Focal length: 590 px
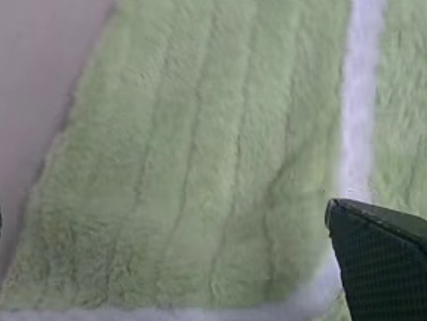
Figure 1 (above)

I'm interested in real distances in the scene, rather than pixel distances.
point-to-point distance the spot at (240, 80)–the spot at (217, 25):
0.8 in
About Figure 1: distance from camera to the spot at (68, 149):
6.1 in
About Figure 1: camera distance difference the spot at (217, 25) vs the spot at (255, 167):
0.9 in
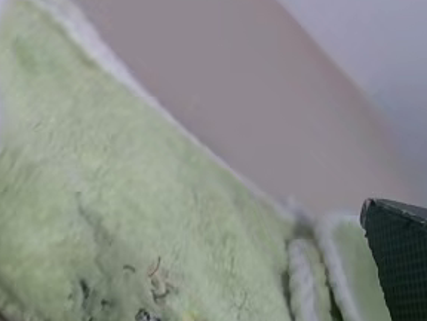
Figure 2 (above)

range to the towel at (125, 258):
6.6 in
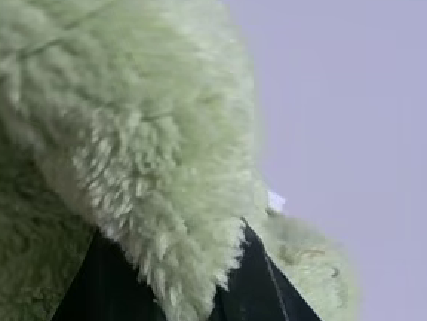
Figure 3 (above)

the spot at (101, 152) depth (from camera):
2.5 in
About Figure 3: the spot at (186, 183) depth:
2.6 in
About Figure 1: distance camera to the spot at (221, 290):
4.8 in
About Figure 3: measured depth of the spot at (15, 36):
2.5 in
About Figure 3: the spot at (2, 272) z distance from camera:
3.2 in
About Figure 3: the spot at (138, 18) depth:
2.6 in
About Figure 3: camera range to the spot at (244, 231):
2.8 in
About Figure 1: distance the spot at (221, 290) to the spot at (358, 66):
2.5 in
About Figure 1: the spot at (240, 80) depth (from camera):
6.0 in
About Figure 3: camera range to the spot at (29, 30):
2.5 in
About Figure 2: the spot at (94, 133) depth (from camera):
7.3 in
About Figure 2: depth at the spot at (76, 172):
6.4 in
